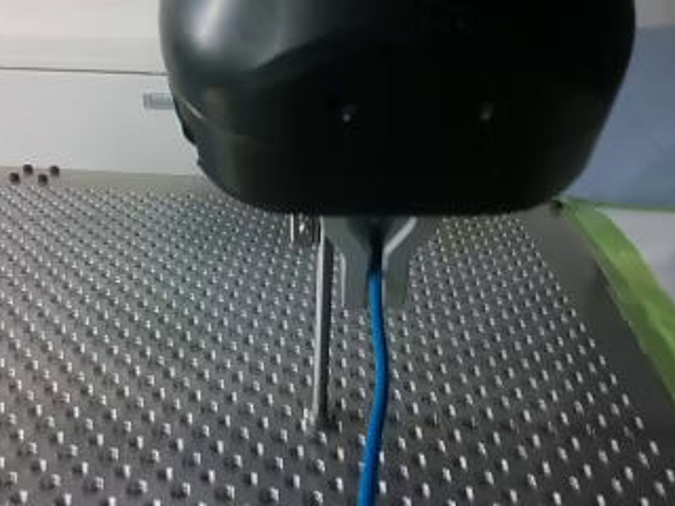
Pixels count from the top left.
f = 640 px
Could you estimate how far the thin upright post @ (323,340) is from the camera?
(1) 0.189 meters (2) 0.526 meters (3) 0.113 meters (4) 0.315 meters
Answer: (4)
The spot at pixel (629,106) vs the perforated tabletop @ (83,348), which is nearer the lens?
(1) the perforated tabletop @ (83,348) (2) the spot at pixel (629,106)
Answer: (1)
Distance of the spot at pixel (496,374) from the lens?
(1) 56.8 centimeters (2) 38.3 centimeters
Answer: (2)
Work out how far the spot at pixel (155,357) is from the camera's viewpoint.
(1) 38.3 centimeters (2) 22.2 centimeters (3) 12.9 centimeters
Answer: (1)
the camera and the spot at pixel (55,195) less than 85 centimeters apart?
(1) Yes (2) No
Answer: (1)
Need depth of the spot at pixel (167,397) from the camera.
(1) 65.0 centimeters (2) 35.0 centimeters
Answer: (2)
